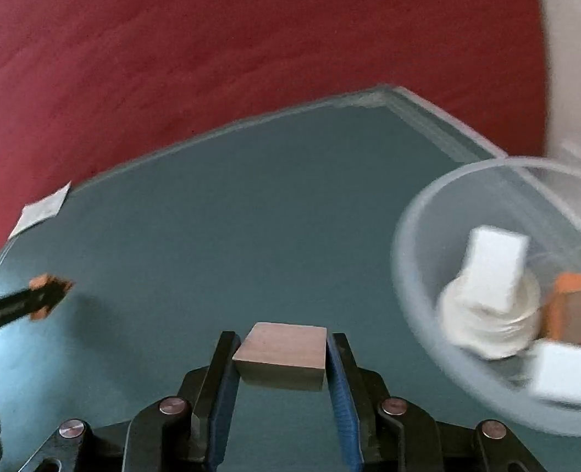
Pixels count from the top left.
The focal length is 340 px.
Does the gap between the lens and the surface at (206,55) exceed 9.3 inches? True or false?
True
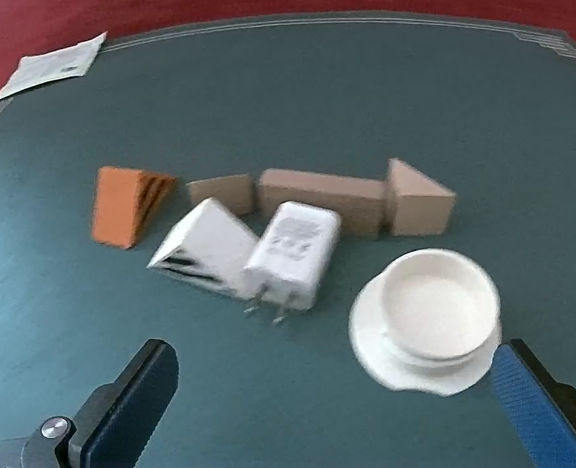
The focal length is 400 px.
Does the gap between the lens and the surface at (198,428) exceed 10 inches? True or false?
False
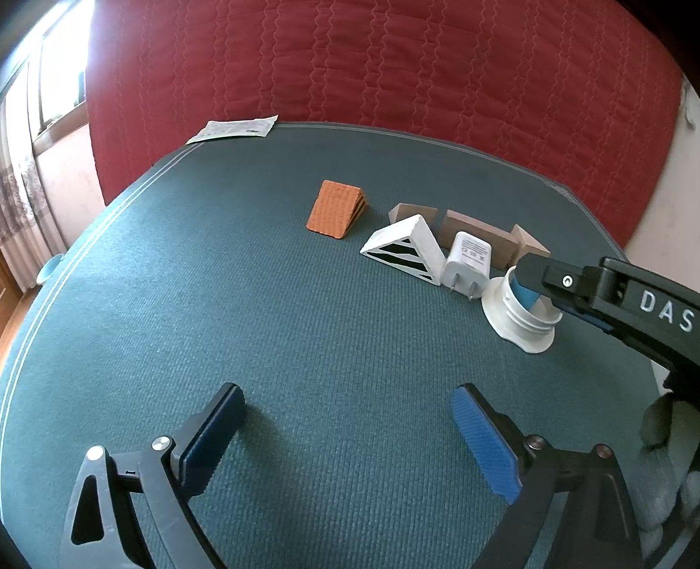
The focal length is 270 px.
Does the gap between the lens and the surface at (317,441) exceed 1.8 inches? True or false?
True
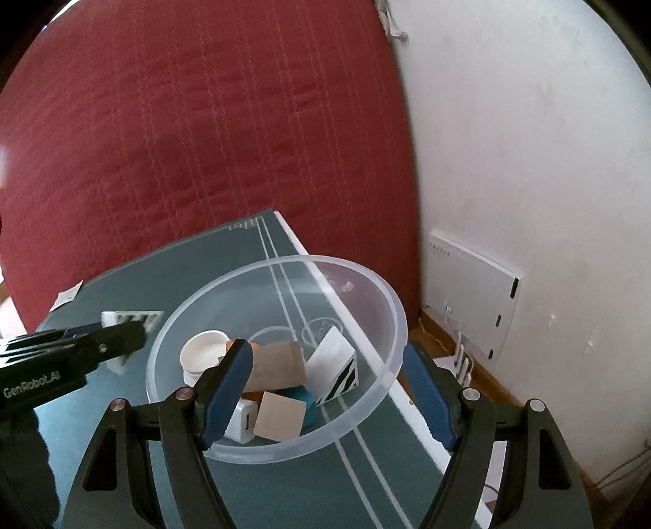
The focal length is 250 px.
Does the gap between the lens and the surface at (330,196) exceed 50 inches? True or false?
False
